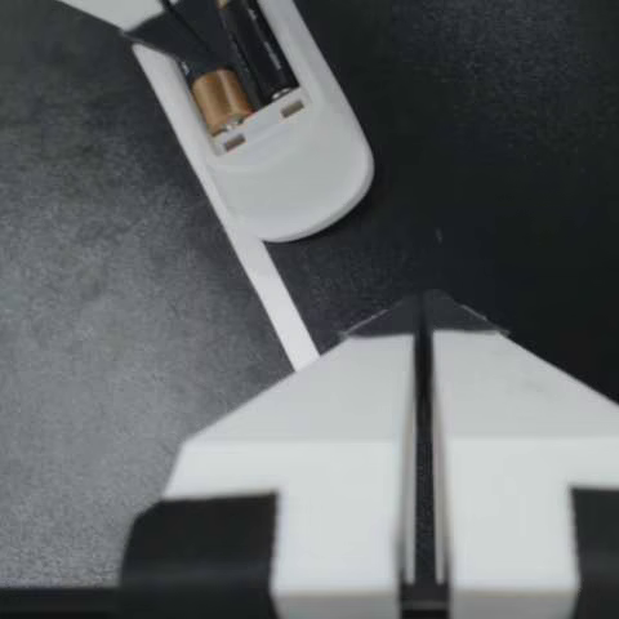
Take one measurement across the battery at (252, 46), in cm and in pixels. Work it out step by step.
Real size: about 1.3 cm
Opposite edges: (235, 55), (273, 36)
Size in pixels = sqrt((273 - 235)^2 + (55 - 36)^2) = 42 px
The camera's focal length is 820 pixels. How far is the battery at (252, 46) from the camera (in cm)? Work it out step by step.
Distance from the camera = focal length * real size / size in pixels = 820 * 1.3 / 42 = 25.4 cm
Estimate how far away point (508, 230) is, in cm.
24.9
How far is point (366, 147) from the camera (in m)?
0.243
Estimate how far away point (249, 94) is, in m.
0.243
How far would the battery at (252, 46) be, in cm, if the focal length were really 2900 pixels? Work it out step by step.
Distance from the camera = focal length * real size / size in pixels = 2900 * 1.3 / 42 = 89.8 cm
